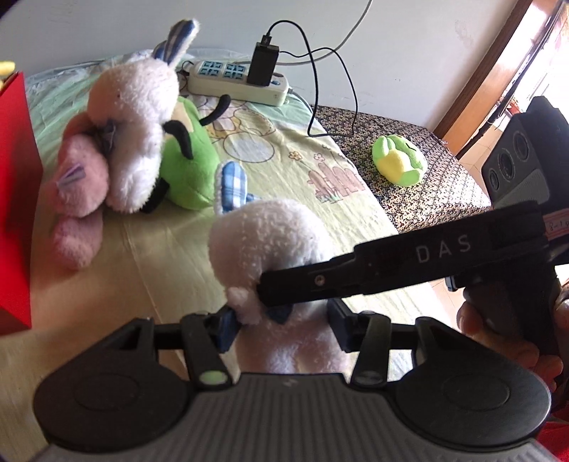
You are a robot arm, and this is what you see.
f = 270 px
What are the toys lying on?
Most of them are on a pale sheet with cartoon-style drawings printed on it.

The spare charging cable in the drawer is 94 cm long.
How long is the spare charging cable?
The spare charging cable is 94 cm long.

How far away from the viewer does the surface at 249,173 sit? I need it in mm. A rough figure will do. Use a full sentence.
Relative to the camera, the surface at 249,173 sits at a depth of 286 mm.

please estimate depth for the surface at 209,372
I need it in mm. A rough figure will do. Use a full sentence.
Seen from the camera, the surface at 209,372 lies at a depth of 63 mm.

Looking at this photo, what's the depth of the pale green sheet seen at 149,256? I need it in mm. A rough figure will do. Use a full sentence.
Seen from the camera, the pale green sheet seen at 149,256 lies at a depth of 193 mm.

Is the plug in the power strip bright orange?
No, the plug in the power strip is black.

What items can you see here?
I can see several plush toys, a power strip with a black plug and cables, a red box-like object at the left edge, a small green and yellow item, and a black gripper.

